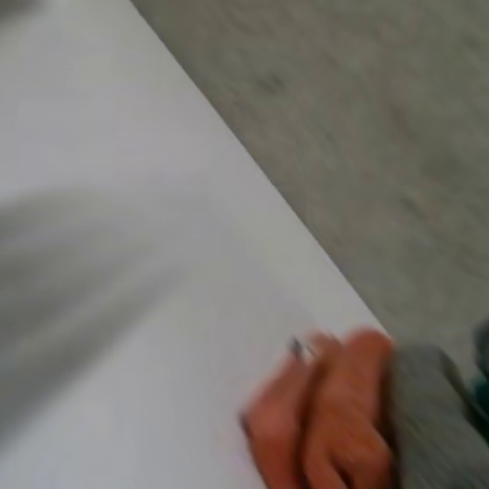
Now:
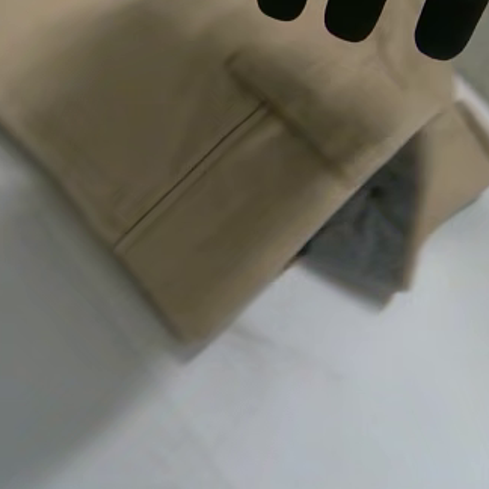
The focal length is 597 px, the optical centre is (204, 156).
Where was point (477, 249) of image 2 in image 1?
[184, 241]
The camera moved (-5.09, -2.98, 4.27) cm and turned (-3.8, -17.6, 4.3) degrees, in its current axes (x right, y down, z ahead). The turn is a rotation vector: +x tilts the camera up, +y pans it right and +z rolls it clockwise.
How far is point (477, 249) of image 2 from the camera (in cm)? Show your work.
Same point in image 1: (184, 241)
Lens distortion: small
Without the rotation = (184, 241) rotated by (3.8, 17.6, -4.3) degrees = (376, 197)
Shift in x = 376 − 477 = -101 px
Pixels from centre = 376 − 204 = 172 px
Depth = (focal length × move right − pixels from centre × move ahead) / shift = (597 × (-5.09) − 172 × 4.27) / (-101) = (-3038.73 − 734.44) / (-101) = -3773.17 / (-101) = 37.4 cm
